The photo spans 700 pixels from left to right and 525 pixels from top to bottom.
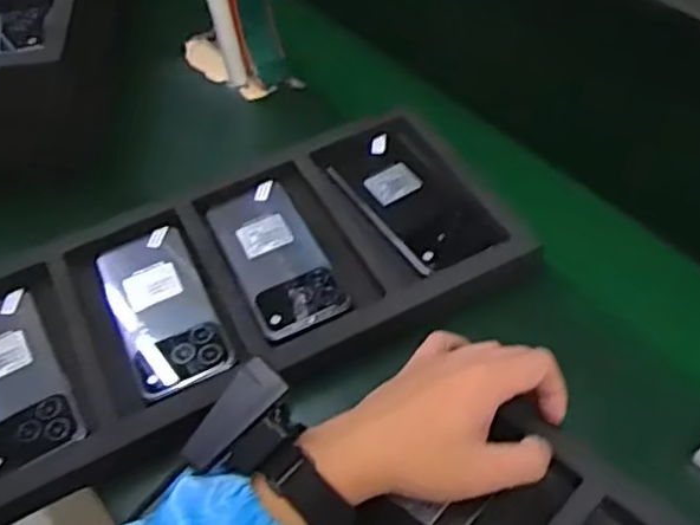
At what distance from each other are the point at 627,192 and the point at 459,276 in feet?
0.920

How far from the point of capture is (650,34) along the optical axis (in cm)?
74.3

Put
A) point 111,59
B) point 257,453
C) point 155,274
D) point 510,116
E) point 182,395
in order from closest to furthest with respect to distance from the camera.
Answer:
point 257,453 < point 182,395 < point 155,274 < point 510,116 < point 111,59

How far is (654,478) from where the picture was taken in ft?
1.523

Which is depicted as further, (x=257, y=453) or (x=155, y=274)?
(x=155, y=274)

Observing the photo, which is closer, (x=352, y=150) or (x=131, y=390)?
(x=131, y=390)

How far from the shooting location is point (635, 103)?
762 millimetres

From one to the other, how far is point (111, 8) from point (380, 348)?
22.03 inches

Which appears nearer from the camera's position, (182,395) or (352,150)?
(182,395)

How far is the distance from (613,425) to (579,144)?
1.209 feet

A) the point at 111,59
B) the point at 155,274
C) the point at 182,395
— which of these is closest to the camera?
the point at 182,395

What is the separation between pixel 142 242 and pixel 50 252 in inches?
3.01

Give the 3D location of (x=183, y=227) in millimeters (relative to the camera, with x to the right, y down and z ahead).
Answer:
(-144, -30, 662)

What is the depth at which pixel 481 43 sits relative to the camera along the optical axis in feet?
2.443

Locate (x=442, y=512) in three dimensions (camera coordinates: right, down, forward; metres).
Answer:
(0.053, 0.143, 0.436)

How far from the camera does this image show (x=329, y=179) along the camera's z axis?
679 mm

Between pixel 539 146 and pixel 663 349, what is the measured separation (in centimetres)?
29.4

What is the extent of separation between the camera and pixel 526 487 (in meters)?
0.437

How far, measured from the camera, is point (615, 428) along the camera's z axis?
486mm

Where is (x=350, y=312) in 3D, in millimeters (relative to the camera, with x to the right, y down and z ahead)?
(0, 39, 590)

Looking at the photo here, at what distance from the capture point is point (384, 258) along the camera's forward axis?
61.4 cm

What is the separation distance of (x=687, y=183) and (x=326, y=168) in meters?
0.371

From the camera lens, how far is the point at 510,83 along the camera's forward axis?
758 millimetres
